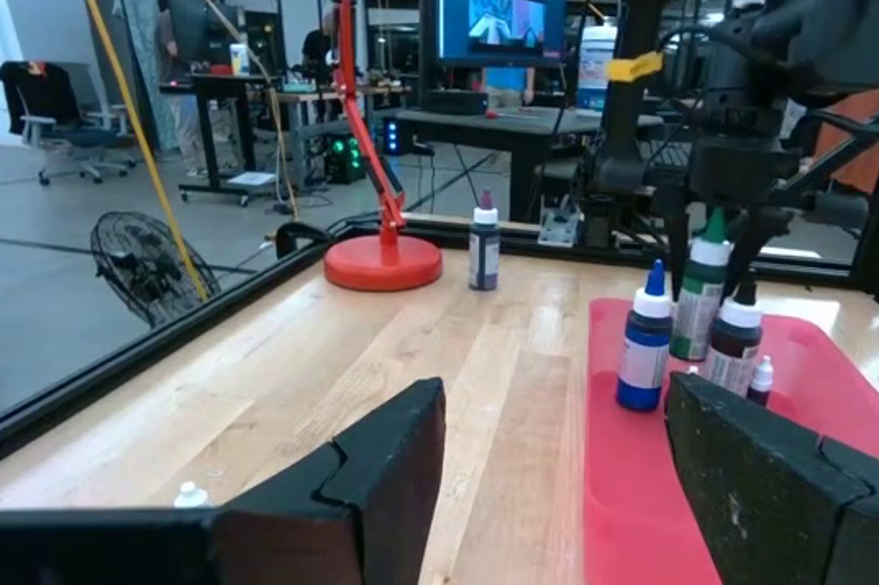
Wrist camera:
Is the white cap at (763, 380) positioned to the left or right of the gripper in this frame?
With respect to the fingers, the white cap at (763, 380) is located on the right.
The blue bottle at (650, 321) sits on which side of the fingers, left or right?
For alignment with the blue bottle at (650, 321), the direction of travel is right.
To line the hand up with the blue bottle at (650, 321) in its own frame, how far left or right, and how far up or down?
The sideways and vertical offset from the gripper's axis to the blue bottle at (650, 321) is 102 millimeters to the right and 103 millimeters down.
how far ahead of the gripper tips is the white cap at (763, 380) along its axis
Looking down the gripper's axis, the fingertips are behind the white cap at (763, 380) by 277 millimeters.
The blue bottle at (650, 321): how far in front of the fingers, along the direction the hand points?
The forward distance from the fingertips along the approach axis to the blue bottle at (650, 321) is 281 millimeters.
